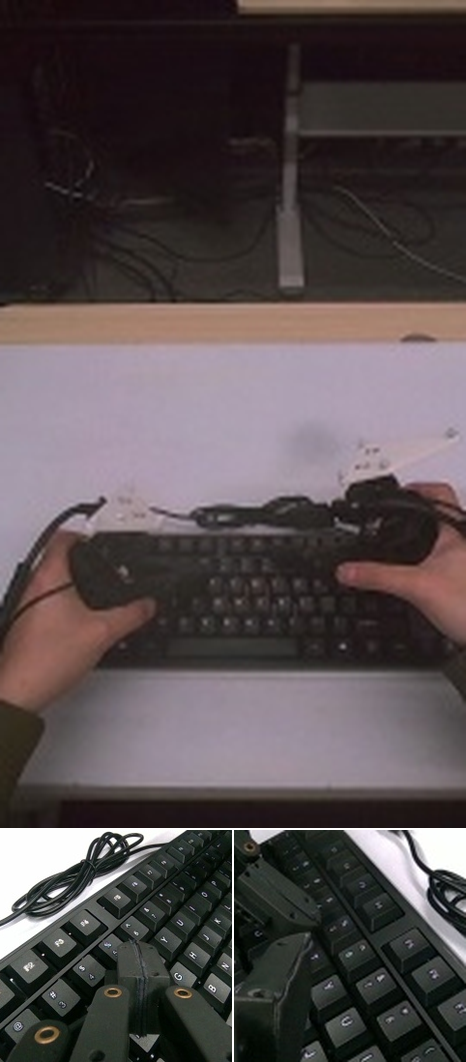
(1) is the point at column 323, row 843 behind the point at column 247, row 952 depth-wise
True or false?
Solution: True
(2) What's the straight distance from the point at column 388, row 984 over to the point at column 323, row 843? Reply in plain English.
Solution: A straight line from the point at column 388, row 984 to the point at column 323, row 843 would be 0.115 m long.
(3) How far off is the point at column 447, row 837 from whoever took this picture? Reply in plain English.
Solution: The point at column 447, row 837 lies at roughly 0.237 m from the camera.
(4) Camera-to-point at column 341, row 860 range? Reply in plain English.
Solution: The camera is separated from the point at column 341, row 860 by 0.217 m.
